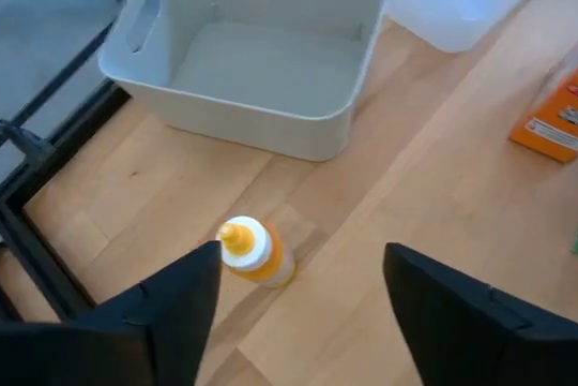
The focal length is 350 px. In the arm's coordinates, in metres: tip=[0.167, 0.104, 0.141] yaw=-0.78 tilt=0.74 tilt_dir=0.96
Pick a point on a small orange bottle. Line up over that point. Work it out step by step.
Small orange bottle: pixel (258, 258)
Going straight down, the gripper lands at: (318, 299)
Error right in the image ≈ -0.026 m
Error up in the image ≈ 0.012 m
Image right, in the arm's axes = (cos(yaw), sin(yaw)) = (cos(-0.78), sin(-0.78)) = (0.711, -0.703)
Image up, in the arm's axes = (-sin(yaw), cos(yaw)) = (0.703, 0.711)
Move = error right * image right + error up * image up = -0.026 * (0.711, -0.703) + 0.012 * (0.703, 0.711) = (-0.010, 0.027) m
Target = tip + move = (0.167, 0.104) + (-0.010, 0.027) = (0.157, 0.131) m
Length of the move = sqrt((-0.010)^2 + 0.027^2) = 0.029 m
Lined up to begin with (within 0.02 m)? 0.029 >= 0.02, so no
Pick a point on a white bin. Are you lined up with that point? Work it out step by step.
White bin: pixel (243, 69)
Going straight down, the gripper lands at: (318, 299)
Error right in the image ≈ -0.058 m
Error up in the image ≈ 0.210 m
Image right, in the arm's axes = (cos(yaw), sin(yaw)) = (cos(-0.78), sin(-0.78)) = (0.711, -0.703)
Image up, in the arm's axes = (-sin(yaw), cos(yaw)) = (0.703, 0.711)
Move = error right * image right + error up * image up = -0.058 * (0.711, -0.703) + 0.210 * (0.703, 0.711) = (0.106, 0.190) m
Target = tip + move = (0.167, 0.104) + (0.106, 0.190) = (0.273, 0.294) m
Length of the move = sqrt(0.106^2 + 0.190^2) = 0.218 m
Lined up (within 0.02 m)? 0.218 >= 0.02, so no
